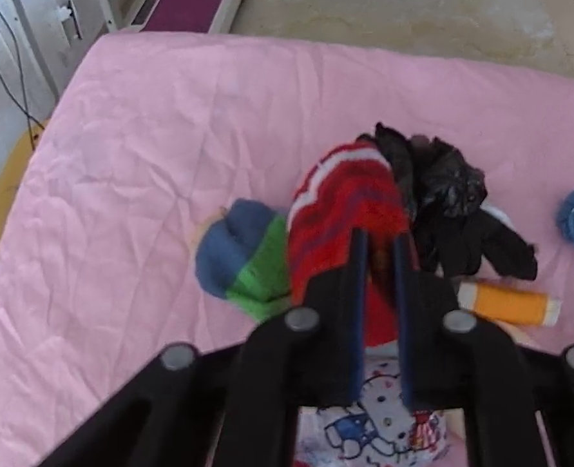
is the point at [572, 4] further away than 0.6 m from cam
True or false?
true
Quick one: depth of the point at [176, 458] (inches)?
2.3 in
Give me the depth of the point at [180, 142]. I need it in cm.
24.1 cm
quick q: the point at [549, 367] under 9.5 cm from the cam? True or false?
true
